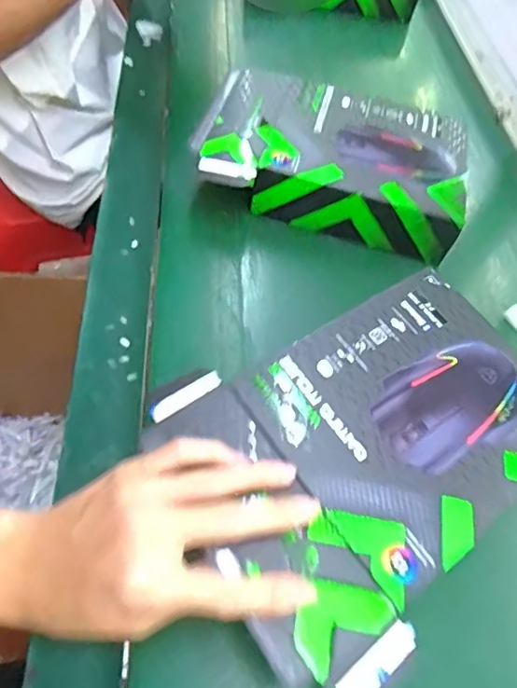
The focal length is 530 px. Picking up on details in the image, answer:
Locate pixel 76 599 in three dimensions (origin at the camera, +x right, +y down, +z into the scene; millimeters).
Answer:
(-87, 123, 256)

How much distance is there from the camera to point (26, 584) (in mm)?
267

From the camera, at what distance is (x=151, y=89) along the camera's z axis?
0.582 metres

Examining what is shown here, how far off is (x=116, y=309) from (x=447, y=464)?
26.4 centimetres

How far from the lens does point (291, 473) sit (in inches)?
11.94

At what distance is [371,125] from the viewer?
50.5 cm

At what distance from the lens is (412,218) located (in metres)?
0.460

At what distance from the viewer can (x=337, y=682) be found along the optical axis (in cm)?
25.6

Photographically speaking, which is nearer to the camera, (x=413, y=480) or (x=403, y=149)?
(x=413, y=480)

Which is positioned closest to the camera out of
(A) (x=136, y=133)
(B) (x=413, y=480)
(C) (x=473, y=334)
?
(B) (x=413, y=480)

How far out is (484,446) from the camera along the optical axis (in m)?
0.325

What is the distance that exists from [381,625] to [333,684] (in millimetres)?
36

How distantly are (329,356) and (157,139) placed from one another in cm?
32.6

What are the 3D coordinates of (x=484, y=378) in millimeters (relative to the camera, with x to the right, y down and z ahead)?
(149, 23, 350)

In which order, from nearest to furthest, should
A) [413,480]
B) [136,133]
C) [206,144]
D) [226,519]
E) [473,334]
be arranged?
[226,519], [413,480], [473,334], [206,144], [136,133]

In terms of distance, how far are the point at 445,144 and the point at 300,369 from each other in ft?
0.996

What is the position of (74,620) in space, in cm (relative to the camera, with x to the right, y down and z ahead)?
(-9.3, 13.9, 26.8)

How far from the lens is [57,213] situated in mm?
758

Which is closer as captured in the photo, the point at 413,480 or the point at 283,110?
the point at 413,480

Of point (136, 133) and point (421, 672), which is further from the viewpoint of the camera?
point (136, 133)

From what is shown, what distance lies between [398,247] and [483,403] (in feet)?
0.610

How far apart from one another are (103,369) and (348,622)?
236mm

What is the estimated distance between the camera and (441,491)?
30.8 cm
